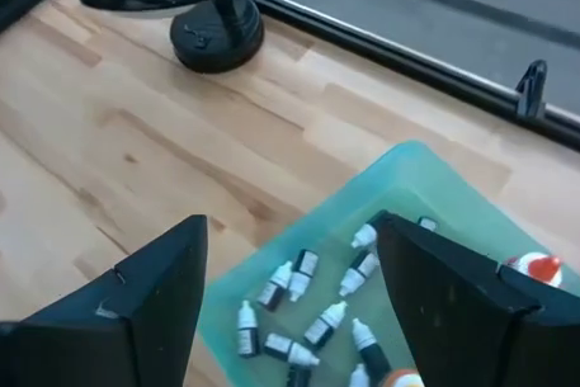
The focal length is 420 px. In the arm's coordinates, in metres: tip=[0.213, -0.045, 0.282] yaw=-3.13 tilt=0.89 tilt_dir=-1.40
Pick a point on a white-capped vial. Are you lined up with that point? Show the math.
White-capped vial: pixel (319, 333)
Spot straight below the gripper: (341, 350)
Gap right in the picture ≈ -0.018 m
Gap up in the picture ≈ 0.015 m
Picture right, in the arm's axes = (cos(yaw), sin(yaw)) = (cos(-3.13), sin(-3.13)) = (-1.000, -0.012)
Picture up, in the arm's axes = (-sin(yaw), cos(yaw)) = (0.012, -1.000)
Move = gap right × picture right + gap up × picture up = -0.018 × (-1.000, -0.012) + 0.015 × (0.012, -1.000) = (0.018, -0.015) m
Goal = tip + move = (0.213, -0.045) + (0.018, -0.015) = (0.231, -0.060) m
Length of the move = √(0.018² + (-0.015)²) = 0.023 m
Lined up (within 0.02 m)? 0.023 ≥ 0.02, so no
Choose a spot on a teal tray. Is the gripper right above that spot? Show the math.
Teal tray: pixel (409, 185)
Spot straight below the gripper: (341, 350)
Gap right in the picture ≈ 0.084 m
Gap up in the picture ≈ 0.156 m
Picture right, in the arm's axes = (cos(yaw), sin(yaw)) = (cos(-3.13), sin(-3.13)) = (-1.000, -0.012)
Picture up, in the arm's axes = (-sin(yaw), cos(yaw)) = (0.012, -1.000)
Move = gap right × picture right + gap up × picture up = 0.084 × (-1.000, -0.012) + 0.156 × (0.012, -1.000) = (-0.082, -0.157) m
Goal = tip + move = (0.213, -0.045) + (-0.082, -0.157) = (0.131, -0.202) m
Length of the move = √((-0.082)² + (-0.157)²) = 0.177 m
Lined up (within 0.02 m)? 0.177 ≥ 0.02, so no
